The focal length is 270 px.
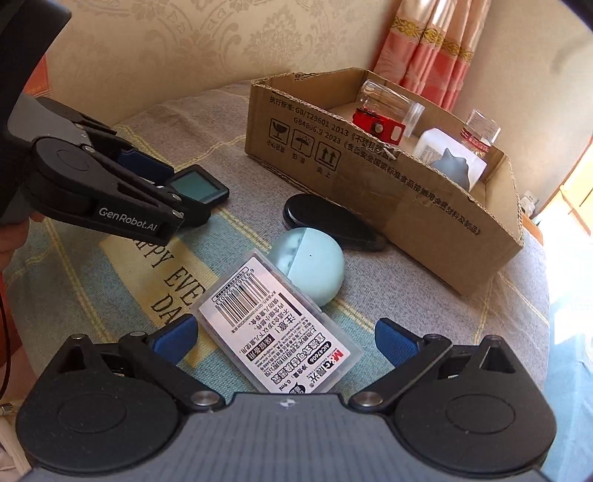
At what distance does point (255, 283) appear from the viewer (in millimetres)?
153

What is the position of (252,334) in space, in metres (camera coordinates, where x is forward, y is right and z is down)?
(0.143, -0.018, 0.043)

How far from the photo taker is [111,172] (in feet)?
0.382

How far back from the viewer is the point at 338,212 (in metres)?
0.217

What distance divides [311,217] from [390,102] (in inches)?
9.81

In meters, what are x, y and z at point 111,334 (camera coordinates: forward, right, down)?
(0.139, -0.108, 0.049)

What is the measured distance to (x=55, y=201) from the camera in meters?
0.077

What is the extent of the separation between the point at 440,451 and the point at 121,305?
0.178 metres

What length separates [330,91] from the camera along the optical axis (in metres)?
0.305

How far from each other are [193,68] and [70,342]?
38.6cm

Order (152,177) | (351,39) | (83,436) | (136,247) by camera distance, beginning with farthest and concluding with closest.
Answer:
(351,39), (152,177), (136,247), (83,436)

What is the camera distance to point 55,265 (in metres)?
0.154

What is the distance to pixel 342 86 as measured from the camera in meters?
0.320

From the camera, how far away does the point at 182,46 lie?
27.0 centimetres

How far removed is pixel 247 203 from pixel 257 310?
0.349ft

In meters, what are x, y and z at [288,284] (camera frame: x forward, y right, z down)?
(0.151, 0.001, 0.016)

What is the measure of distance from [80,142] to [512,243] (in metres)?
0.276

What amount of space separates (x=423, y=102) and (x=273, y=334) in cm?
37.6

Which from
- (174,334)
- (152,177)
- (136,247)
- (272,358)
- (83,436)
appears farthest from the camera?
(152,177)

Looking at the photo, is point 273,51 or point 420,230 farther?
point 273,51

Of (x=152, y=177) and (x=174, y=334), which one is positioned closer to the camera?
(x=174, y=334)

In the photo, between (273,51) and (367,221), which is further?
(273,51)

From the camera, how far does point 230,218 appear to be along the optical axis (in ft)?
0.691
